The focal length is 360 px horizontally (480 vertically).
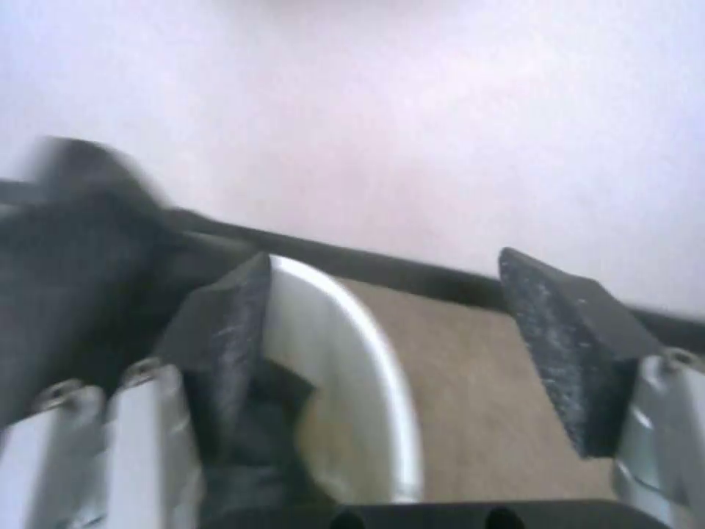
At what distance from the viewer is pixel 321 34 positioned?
16.23 inches

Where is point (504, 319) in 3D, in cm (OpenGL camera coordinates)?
(24.8, -6.8, -58.1)

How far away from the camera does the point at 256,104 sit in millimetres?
492

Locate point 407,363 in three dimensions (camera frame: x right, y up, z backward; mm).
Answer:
(85, -116, -558)

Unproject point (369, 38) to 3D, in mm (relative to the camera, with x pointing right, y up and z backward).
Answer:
(19, 192, -400)

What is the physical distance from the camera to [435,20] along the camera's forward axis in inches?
14.45

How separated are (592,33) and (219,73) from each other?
434 mm

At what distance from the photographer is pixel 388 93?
1.419 feet

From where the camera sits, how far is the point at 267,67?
455 mm

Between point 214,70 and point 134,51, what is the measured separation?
119 mm

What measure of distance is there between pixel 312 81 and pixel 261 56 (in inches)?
2.66

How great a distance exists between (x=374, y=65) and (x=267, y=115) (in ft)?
0.550

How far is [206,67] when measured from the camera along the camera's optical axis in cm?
47.5

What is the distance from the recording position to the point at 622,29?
0.329 metres

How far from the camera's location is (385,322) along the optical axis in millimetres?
590

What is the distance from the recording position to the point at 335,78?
0.441 metres
